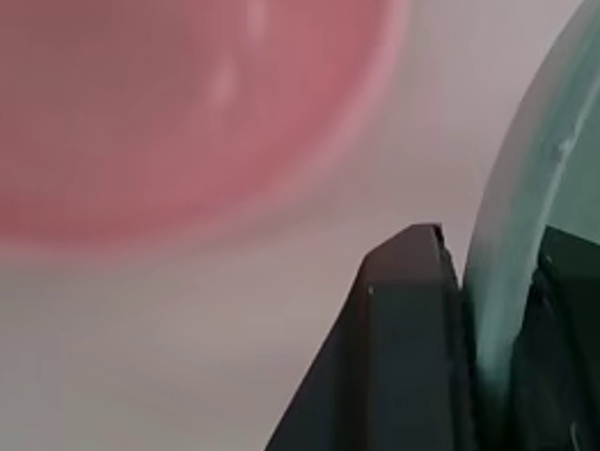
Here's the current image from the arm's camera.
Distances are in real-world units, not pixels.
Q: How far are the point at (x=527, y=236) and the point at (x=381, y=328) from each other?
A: 14 mm
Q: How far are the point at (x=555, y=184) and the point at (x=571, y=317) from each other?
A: 11 mm
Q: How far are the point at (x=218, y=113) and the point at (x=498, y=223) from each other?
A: 151 mm
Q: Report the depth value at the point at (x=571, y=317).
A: 69 mm
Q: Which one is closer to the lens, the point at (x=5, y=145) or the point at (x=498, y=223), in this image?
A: the point at (x=498, y=223)
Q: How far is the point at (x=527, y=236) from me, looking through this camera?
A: 71 mm
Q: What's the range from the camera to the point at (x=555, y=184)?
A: 71 mm
